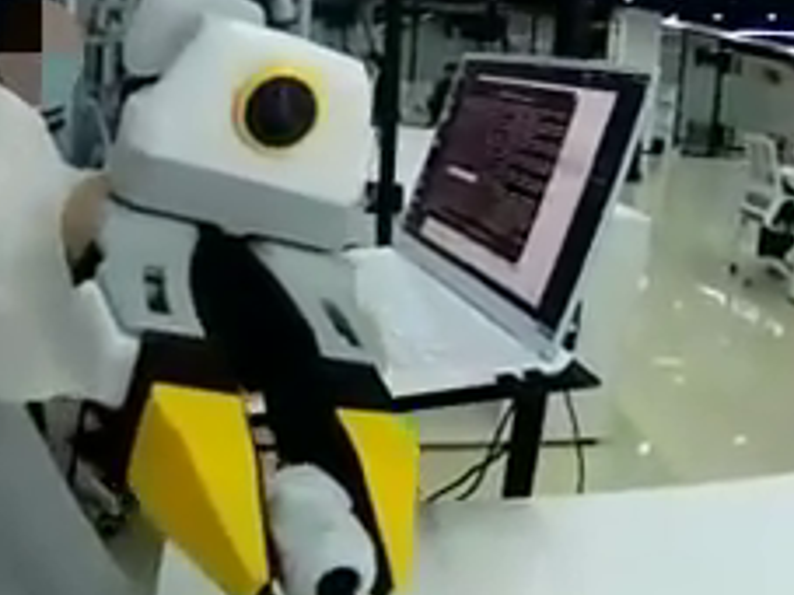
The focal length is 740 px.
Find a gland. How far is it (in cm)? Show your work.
Pixel: (320, 523)
Endpoints: (273, 542), (358, 522)
Apparent span = sqrt((358 - 273)**2 + (542 - 522)**2) = 87 px
Physical span ~ 1.8 cm
Depth = focal length * physical span / apparent span = 740 * 1.8 / 87 = 15.3 cm
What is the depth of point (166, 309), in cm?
18.6
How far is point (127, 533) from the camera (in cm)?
169.8
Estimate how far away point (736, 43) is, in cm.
492.1
